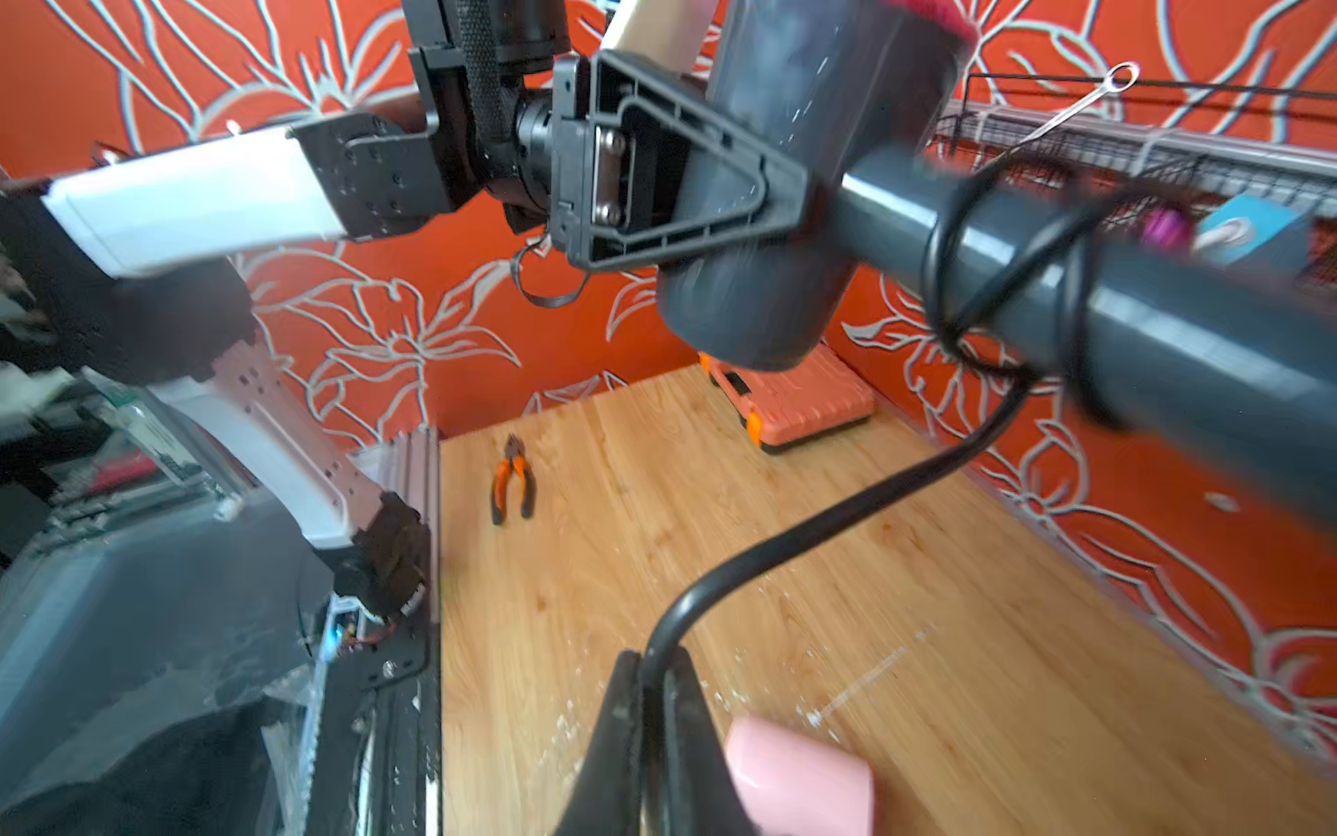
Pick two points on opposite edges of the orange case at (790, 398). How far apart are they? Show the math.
True span: about 20.8 cm
Edge pixels: (733, 404), (871, 392)
Span in the image = sqrt((871 - 733)^2 + (404 - 392)^2) = 139 px
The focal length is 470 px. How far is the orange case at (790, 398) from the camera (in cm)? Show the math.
Distance from the camera = focal length * true span / span in the image = 470 * 20.8 / 139 = 70.3 cm
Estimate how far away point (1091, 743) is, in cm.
41.7
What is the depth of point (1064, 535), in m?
0.58
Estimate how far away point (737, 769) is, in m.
0.37
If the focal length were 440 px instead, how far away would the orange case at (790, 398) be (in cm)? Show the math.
Distance from the camera = focal length * true span / span in the image = 440 * 20.8 / 139 = 65.8 cm
